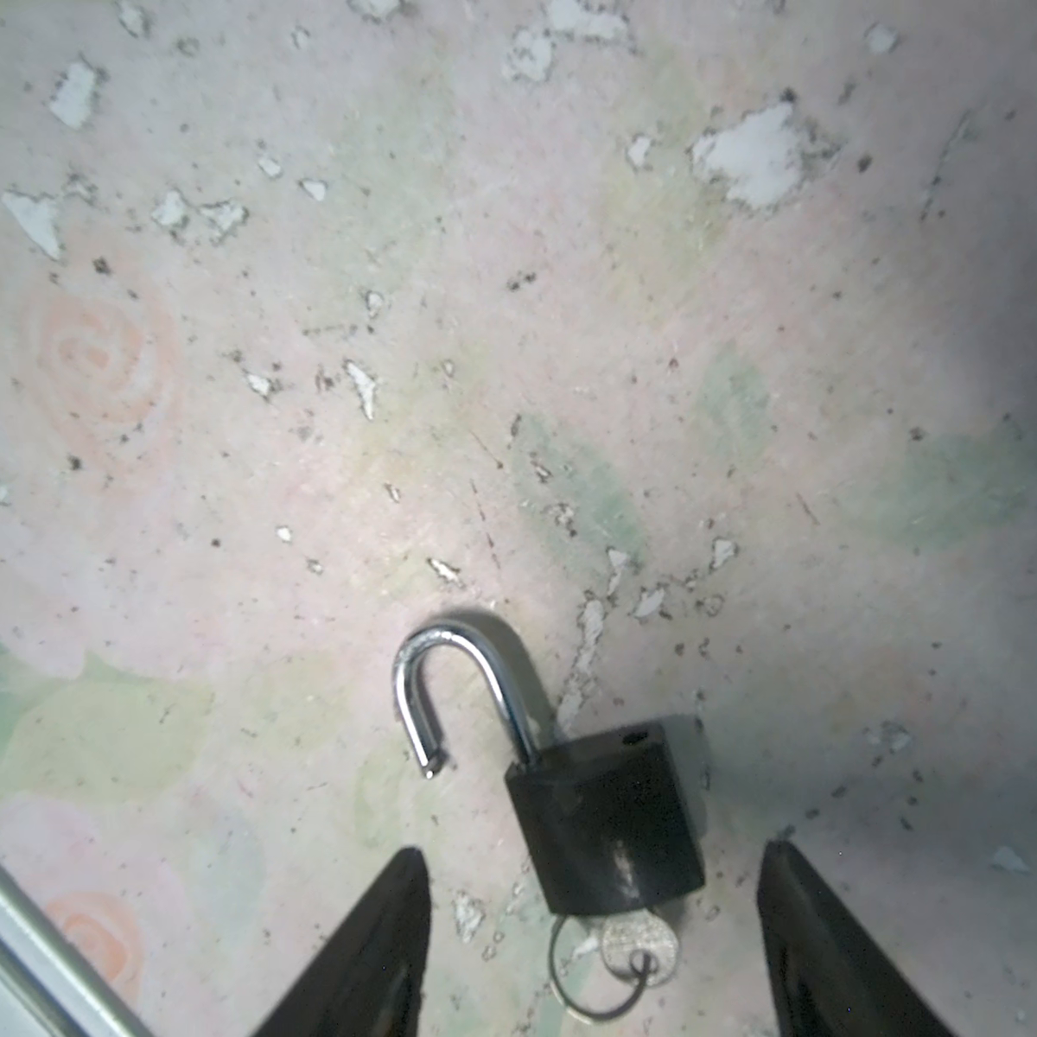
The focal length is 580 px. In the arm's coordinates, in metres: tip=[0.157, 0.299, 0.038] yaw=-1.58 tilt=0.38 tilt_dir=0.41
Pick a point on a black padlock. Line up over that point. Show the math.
Black padlock: pixel (605, 822)
Spot straight below the gripper: (591, 828)
Gap right in the picture ~ 0.002 m
Gap up in the picture ~ 0.002 m
Picture right, in the arm's axes = (cos(yaw), sin(yaw)) = (cos(-1.58), sin(-1.58)) = (-0.009, -1.000)
Picture up, in the arm's axes = (-sin(yaw), cos(yaw)) = (1.000, -0.009)
Move = gap right * picture right + gap up * picture up = 0.002 * (-0.009, -1.000) + 0.002 * (1.000, -0.009) = (0.002, -0.002) m
Goal = tip + move = (0.157, 0.299) + (0.002, -0.002) = (0.159, 0.297) m
Distance to move = sqrt(0.002**2 + (-0.002)**2) = 0.003 m
Lined up already (within 0.02 m)? 0.003 < 0.02, so yes
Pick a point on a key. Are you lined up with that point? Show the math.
Key: pixel (635, 947)
Spot straight below the gripper: (591, 828)
Gap right in the picture ~ 0.007 m
Gap up in the picture ~ -0.033 m
Picture right, in the arm's axes = (cos(yaw), sin(yaw)) = (cos(-1.58), sin(-1.58)) = (-0.009, -1.000)
Picture up, in the arm's axes = (-sin(yaw), cos(yaw)) = (1.000, -0.009)
Move = gap right * picture right + gap up * picture up = 0.007 * (-0.009, -1.000) + (-0.033) * (1.000, -0.009) = (-0.033, -0.007) m
Goal = tip + move = (0.157, 0.299) + (-0.033, -0.007) = (0.124, 0.292) m
Distance to move = sqrt((-0.033)**2 + (-0.007)**2) = 0.034 m
Lined up (within 0.02 m)? 0.034 >= 0.02, so no
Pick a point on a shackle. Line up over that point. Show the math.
Shackle: pixel (456, 692)
Spot straight below the gripper: (591, 828)
Gap right in the picture ~ -0.030 m
Gap up in the picture ~ 0.018 m
Picture right, in the arm's axes = (cos(yaw), sin(yaw)) = (cos(-1.58), sin(-1.58)) = (-0.009, -1.000)
Picture up, in the arm's axes = (-sin(yaw), cos(yaw)) = (1.000, -0.009)
Move = gap right * picture right + gap up * picture up = -0.030 * (-0.009, -1.000) + 0.018 * (1.000, -0.009) = (0.018, 0.030) m
Goal = tip + move = (0.157, 0.299) + (0.018, 0.030) = (0.175, 0.329) m
Distance to move = sqrt(0.018**2 + 0.030**2) = 0.035 m
Lined up already (within 0.02 m)? 0.035 >= 0.02, so no
